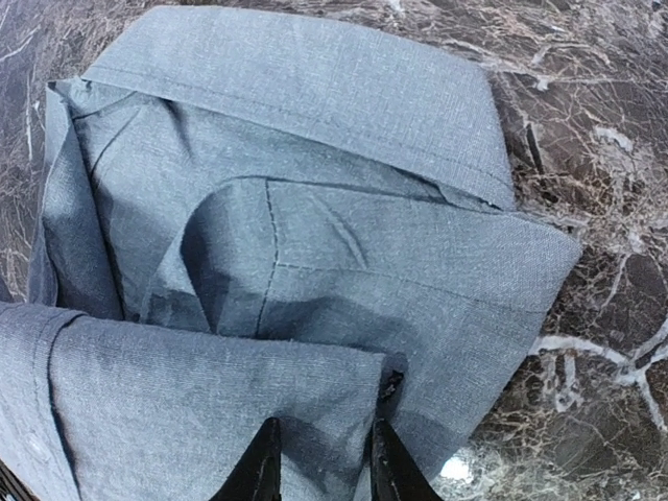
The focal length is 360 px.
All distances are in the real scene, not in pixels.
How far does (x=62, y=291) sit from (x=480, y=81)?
18.7cm

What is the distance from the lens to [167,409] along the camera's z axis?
0.298 feet

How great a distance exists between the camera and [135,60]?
11.2 centimetres

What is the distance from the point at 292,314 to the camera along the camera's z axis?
109 millimetres

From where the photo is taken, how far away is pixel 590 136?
0.091 meters

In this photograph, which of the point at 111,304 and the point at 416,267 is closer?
the point at 416,267

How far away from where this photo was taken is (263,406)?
90 millimetres

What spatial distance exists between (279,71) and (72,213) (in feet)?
0.326

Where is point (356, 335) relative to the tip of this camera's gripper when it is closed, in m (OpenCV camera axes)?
(0.009, -0.027, 0.011)

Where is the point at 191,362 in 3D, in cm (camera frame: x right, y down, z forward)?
(-3.8, 3.2, 9.4)

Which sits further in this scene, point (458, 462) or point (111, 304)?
point (111, 304)

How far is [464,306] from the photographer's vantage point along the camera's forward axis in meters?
0.089

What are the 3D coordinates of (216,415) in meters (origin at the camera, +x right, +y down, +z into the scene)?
(-0.030, 0.046, 0.090)

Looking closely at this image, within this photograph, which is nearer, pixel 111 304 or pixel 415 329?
pixel 415 329

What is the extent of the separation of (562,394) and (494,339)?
4.2 centimetres

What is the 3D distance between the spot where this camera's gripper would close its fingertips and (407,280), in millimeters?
50

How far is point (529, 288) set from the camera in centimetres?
8.1

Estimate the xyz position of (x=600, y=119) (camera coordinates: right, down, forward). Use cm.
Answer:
(9.2, -4.4, 8.9)

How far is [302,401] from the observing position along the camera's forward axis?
0.091 m

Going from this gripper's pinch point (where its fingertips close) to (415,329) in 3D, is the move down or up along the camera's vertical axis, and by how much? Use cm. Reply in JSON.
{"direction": "up", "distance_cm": 3.0}

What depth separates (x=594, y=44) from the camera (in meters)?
0.087

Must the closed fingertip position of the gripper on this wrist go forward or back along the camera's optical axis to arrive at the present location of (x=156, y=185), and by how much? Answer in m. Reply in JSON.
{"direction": "forward", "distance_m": 0.022}

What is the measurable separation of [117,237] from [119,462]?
0.281ft

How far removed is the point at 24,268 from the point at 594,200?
30.6 cm
